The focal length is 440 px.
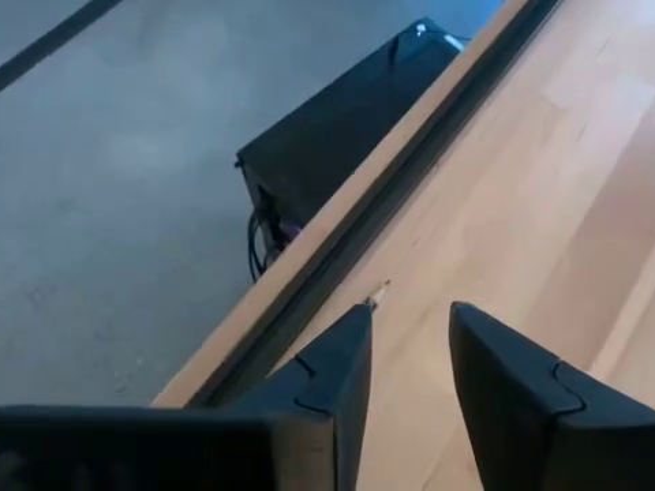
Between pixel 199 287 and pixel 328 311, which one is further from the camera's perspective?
pixel 199 287

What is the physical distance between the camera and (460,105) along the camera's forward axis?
0.998ft

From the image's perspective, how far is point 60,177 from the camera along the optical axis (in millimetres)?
1252

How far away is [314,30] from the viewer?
146.2 centimetres

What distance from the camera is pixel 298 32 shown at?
1458 millimetres

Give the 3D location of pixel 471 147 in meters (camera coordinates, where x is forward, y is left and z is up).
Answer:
(0.297, -0.099, 0.067)

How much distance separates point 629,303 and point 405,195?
153 mm

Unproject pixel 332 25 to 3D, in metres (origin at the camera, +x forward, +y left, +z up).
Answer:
(1.471, -0.018, 0.731)

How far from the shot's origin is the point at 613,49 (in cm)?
33.5

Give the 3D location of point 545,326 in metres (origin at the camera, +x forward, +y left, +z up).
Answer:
(0.250, -0.128, -0.048)

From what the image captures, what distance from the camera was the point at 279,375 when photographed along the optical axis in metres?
0.070

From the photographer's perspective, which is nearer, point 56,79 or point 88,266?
point 88,266

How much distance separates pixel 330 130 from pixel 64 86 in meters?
0.947

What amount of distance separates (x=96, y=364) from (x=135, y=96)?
0.781m

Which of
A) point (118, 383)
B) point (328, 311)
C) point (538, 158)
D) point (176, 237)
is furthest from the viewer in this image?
point (176, 237)

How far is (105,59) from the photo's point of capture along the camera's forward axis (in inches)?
55.24

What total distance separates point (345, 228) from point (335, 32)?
1.381 meters

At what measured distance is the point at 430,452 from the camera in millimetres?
225

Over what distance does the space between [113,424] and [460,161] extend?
287mm

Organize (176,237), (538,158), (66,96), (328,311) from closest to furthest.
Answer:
(328,311), (538,158), (176,237), (66,96)

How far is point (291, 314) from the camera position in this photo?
251mm

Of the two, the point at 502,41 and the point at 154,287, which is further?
the point at 154,287

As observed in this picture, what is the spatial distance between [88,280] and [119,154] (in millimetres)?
368
